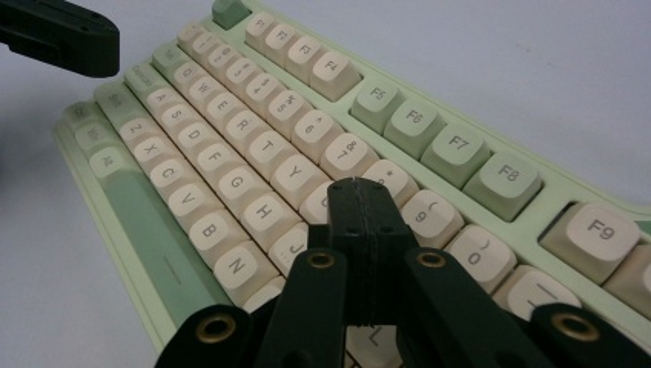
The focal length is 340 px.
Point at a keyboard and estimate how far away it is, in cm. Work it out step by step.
Position in the image: (209, 143)
Edge pixels: (72, 174), (573, 175)
Apparent span = sqrt((573 - 72)**2 + (175 - 174)**2) = 501 px
Actual span ~ 21.4 cm
Distance from the camera = focal length * actual span / apparent span = 340 * 21.4 / 501 = 14.5 cm
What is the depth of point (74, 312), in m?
0.146
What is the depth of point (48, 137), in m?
0.216
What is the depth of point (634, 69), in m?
0.168
